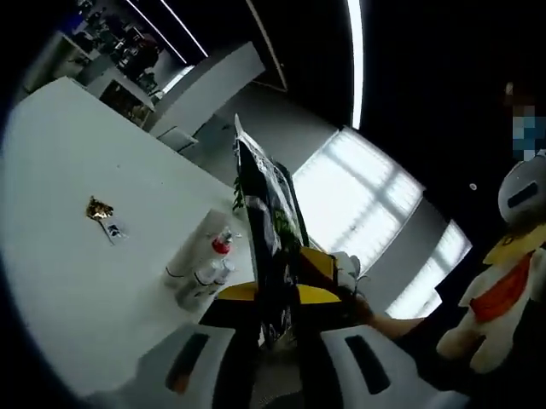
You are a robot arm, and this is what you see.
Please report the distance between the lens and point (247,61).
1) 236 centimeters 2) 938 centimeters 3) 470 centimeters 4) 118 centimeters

1

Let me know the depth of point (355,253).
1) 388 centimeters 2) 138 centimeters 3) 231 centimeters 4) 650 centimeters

3

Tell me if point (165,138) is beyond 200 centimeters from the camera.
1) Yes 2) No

2

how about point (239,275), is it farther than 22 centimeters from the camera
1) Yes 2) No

1

